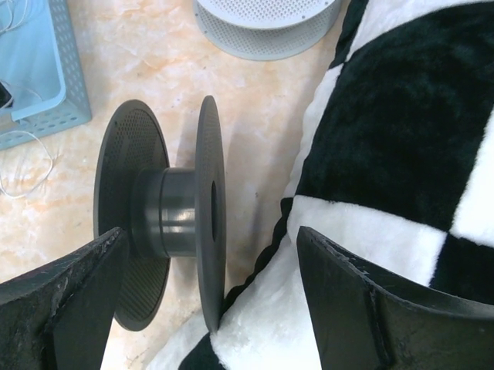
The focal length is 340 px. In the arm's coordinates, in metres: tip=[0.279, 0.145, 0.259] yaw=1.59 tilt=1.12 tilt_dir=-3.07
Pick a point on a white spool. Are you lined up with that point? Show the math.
White spool: at (265, 44)
Where the gripper would land if lowered vertically: (237, 257)
Offset right in the picture ≈ 0.038 m
Offset up in the picture ≈ 0.256 m
Picture right, in the arm's axes = (cos(yaw), sin(yaw)) = (cos(1.59), sin(1.59)) = (-0.019, 1.000)
Picture up, in the arm's axes = (-sin(yaw), cos(yaw)) = (-1.000, -0.019)
Move = offset right × picture right + offset up × picture up = 0.038 × (-0.019, 1.000) + 0.256 × (-1.000, -0.019) = (-0.257, 0.033) m
Target = tip + move = (0.279, 0.145) + (-0.257, 0.033) = (0.022, 0.178) m
Length of the move = √((-0.257)² + 0.033²) = 0.259 m
Lined up (within 0.02 m)? 0.259 ≥ 0.02, so no
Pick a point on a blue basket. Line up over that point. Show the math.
Blue basket: at (42, 68)
Where the gripper would land if lowered vertically: (237, 257)
Offset right in the picture ≈ -0.266 m
Offset up in the picture ≈ 0.254 m
Picture right, in the arm's axes = (cos(yaw), sin(yaw)) = (cos(1.59), sin(1.59)) = (-0.019, 1.000)
Picture up, in the arm's axes = (-sin(yaw), cos(yaw)) = (-1.000, -0.019)
Move = offset right × picture right + offset up × picture up = -0.266 × (-0.019, 1.000) + 0.254 × (-1.000, -0.019) = (-0.249, -0.271) m
Target = tip + move = (0.279, 0.145) + (-0.249, -0.271) = (0.030, -0.126) m
Length of the move = √((-0.249)² + (-0.271)²) = 0.368 m
Lined up before the move (within 0.02 m)? 0.368 ≥ 0.02, so no
